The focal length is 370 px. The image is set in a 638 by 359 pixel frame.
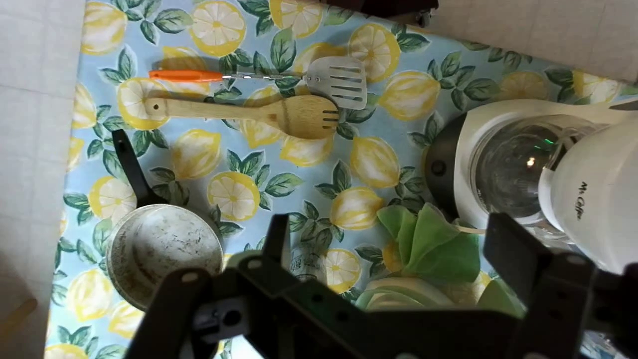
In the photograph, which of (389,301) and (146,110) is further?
(146,110)

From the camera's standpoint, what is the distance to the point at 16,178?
1267mm

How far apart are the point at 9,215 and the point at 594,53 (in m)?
2.082

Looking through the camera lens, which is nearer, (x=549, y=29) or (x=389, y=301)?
(x=389, y=301)

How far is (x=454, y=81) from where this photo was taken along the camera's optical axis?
0.530 meters

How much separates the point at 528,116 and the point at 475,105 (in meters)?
0.077

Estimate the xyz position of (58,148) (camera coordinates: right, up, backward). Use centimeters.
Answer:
(-90.3, 11.7, -125.6)

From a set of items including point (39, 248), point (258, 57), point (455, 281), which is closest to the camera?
point (258, 57)

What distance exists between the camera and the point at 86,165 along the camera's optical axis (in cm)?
53.7

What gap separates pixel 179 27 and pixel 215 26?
0.050 meters

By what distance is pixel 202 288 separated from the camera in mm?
101

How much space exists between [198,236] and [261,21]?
0.327m

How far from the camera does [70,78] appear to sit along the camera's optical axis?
1218mm

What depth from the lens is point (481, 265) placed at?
1.870 ft

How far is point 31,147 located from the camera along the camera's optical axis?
4.105 feet

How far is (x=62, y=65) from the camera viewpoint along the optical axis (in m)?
1.210

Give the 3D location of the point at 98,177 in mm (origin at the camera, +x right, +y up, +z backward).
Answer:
(-329, 7, -540)

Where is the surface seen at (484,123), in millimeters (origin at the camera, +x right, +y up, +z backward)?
(220, 79, -494)

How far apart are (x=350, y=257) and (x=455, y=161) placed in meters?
0.212

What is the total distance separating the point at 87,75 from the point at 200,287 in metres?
0.540

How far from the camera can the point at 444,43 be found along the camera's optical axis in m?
0.521

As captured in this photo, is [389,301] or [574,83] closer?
[389,301]

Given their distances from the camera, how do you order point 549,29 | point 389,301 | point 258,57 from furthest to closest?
point 549,29 > point 258,57 > point 389,301
